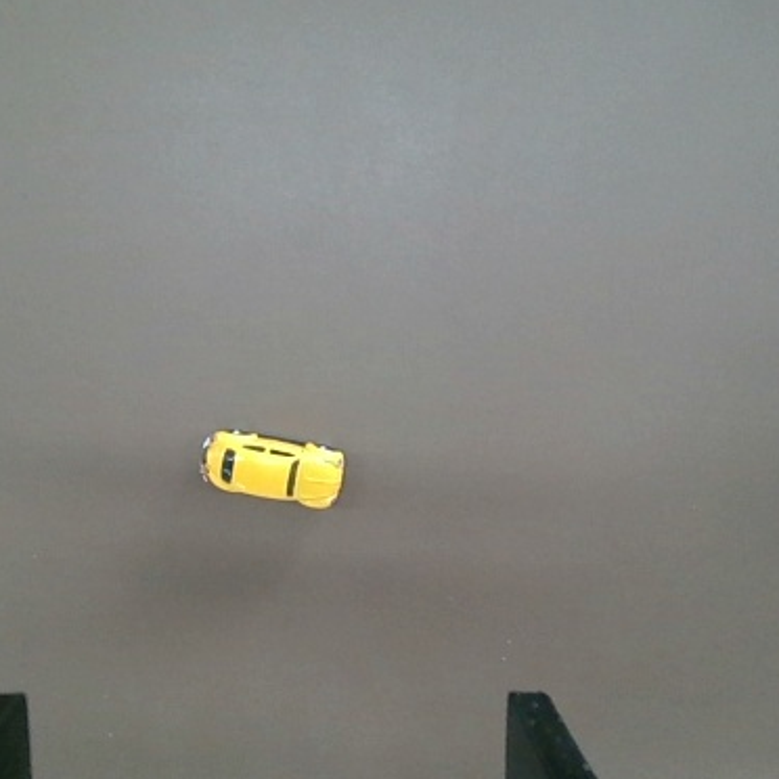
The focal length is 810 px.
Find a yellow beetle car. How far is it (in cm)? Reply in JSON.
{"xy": [258, 465], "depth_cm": 60.9}
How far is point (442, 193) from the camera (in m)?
0.610
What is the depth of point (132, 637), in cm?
67.1
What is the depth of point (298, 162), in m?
0.608
